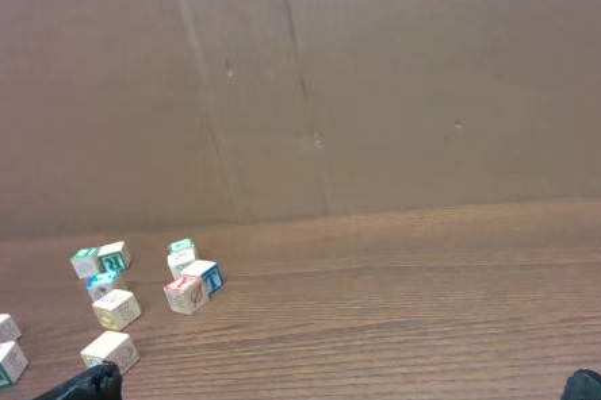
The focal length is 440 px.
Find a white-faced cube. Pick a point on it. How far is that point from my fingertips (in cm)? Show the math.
Where the fingertips would meet: pixel (352, 390), depth ≈ 9.5 cm
White-faced cube: pixel (115, 307), depth ≈ 45.4 cm
Forward = object depth - fingertip depth = 45.4 - 9.5 = 35.9 cm
Right of the fingertips ≈ -24.7 cm
Down from the fingertips ≈ 4.6 cm
Total distance = √(forward² + right² + down²) = √(35.9² + (-24.7)² + 4.6²) = 43.8 cm
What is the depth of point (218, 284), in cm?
50.7
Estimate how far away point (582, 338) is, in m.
0.348
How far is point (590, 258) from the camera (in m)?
0.448
